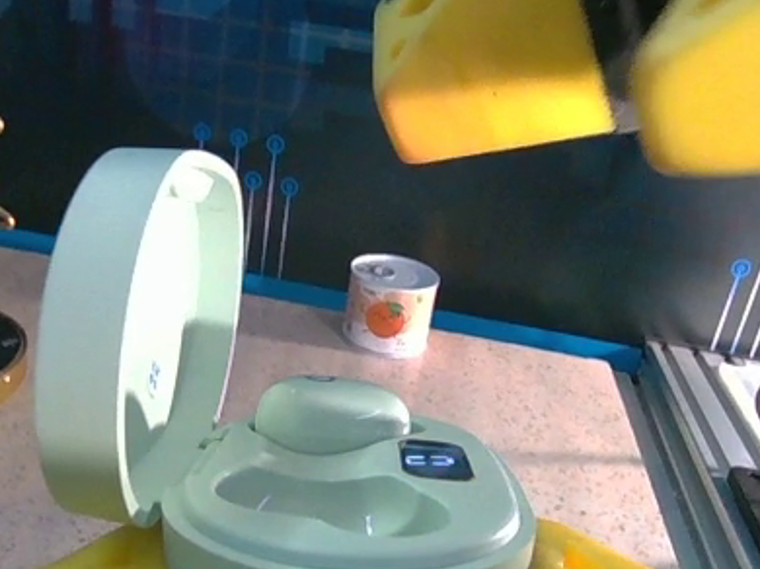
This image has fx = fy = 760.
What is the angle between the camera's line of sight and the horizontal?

About 22 degrees.

